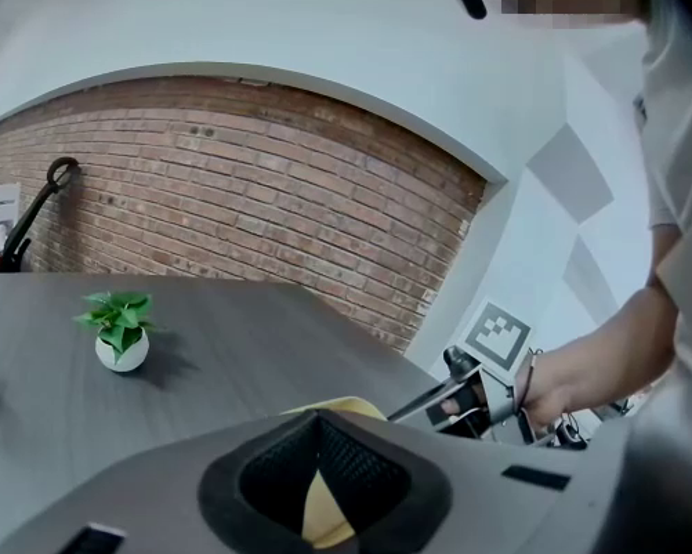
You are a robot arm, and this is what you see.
- the point at <294, 198> depth estimate: 71.5 cm.
- the point at <325, 178> camera depth: 71.4 cm.
- the point at <151, 348> observed depth: 19.2 cm.
- the point at <384, 167> depth value: 72.9 cm.
- depth order the point at <424, 383> vs the point at <323, 285> - farther: The point at <323, 285>.
- distance from camera to the point at <282, 381>: 26.0 cm.
